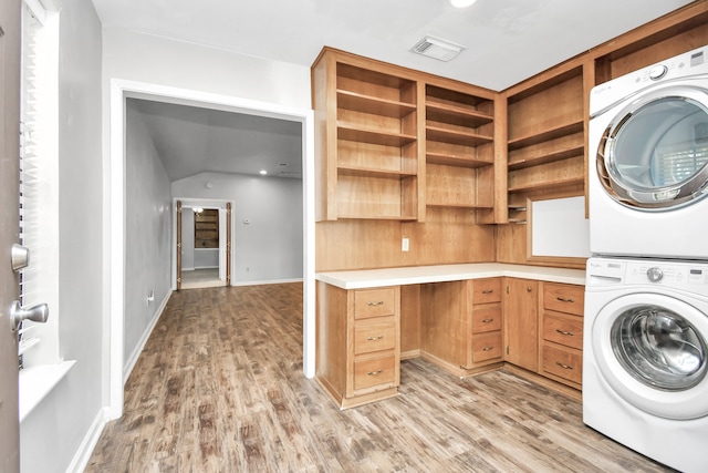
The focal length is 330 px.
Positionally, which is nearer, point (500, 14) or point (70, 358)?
point (70, 358)

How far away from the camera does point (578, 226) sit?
8.93 feet

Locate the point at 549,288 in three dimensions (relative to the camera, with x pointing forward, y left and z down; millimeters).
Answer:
(2426, -1427, 380)

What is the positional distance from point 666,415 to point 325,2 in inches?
109

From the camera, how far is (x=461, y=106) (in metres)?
3.29

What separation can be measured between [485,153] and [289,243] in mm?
5587

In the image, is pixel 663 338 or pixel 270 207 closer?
pixel 663 338

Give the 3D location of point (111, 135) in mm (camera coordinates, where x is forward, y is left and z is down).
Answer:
(2084, 1525, -632)

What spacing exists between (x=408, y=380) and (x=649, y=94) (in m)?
2.34

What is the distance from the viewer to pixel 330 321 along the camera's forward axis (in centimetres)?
250

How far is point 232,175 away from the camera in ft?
24.3

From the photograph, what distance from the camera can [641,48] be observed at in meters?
2.30

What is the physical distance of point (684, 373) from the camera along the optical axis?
5.17 feet

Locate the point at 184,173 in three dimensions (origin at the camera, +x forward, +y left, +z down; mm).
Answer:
(6625, 3390, -1259)

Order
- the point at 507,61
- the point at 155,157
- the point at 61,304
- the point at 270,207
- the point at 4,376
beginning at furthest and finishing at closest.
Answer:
the point at 270,207
the point at 155,157
the point at 507,61
the point at 61,304
the point at 4,376

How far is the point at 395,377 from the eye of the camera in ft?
7.75

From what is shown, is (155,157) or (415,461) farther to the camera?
(155,157)

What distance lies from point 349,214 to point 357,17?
1378mm

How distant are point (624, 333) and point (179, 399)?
2810 millimetres

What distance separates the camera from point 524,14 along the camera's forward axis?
2057mm

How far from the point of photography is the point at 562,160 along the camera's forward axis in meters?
2.85

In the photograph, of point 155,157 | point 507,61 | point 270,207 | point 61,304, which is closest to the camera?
point 61,304

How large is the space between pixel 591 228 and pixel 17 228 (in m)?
2.47
